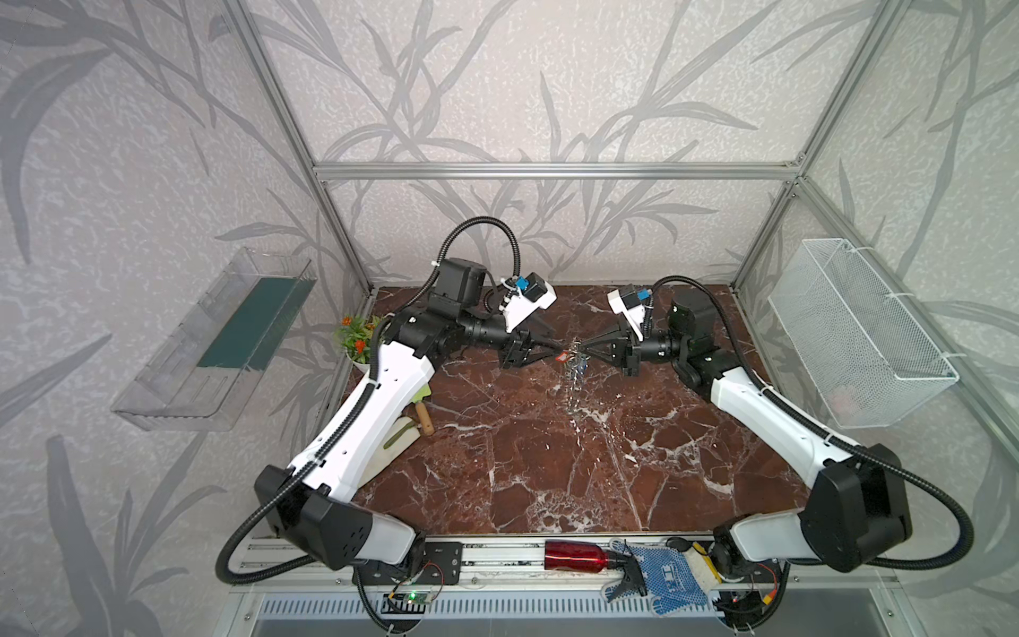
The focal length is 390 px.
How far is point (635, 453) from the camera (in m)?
0.89
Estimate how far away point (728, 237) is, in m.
1.17
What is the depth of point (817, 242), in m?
0.82
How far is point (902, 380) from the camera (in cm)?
60.5
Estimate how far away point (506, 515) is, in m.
0.81
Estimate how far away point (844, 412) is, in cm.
74.2
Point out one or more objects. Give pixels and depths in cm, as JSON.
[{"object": "aluminium frame post", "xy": [887, 13], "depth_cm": 72.4}, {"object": "aluminium frame crossbar back", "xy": [754, 171], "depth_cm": 97.7}, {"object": "white wire mesh basket", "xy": [867, 370], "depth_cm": 78.0}]
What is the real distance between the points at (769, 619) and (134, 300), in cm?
114.8
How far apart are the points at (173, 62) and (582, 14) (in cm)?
70.2
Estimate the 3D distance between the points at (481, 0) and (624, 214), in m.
0.59
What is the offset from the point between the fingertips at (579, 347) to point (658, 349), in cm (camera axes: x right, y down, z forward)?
13.0, 0.0, -4.0
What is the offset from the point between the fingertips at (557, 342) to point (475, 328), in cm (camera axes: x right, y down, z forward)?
-12.7, -2.5, -7.9
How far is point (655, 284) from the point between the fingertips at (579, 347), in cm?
17.1
